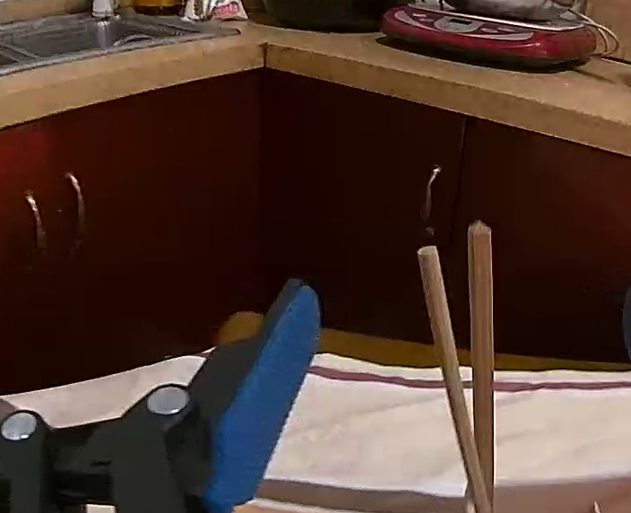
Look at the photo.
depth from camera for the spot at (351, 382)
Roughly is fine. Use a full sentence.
From the lens, the spot at (351, 382) is about 483 mm away.
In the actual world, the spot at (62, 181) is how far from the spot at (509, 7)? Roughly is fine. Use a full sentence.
From the spot at (62, 181) to the spot at (509, 7) it is 695 mm.
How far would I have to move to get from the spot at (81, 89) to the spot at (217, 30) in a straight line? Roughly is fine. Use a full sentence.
Going straight from the spot at (81, 89) to the spot at (217, 30) covers 349 mm.
